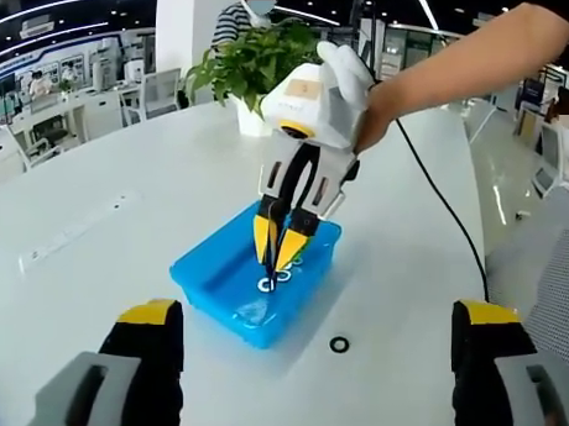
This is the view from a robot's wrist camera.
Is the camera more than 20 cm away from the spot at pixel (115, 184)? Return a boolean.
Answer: true
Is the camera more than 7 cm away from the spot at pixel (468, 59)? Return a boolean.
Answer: true
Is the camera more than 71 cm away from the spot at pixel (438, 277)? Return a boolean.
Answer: false
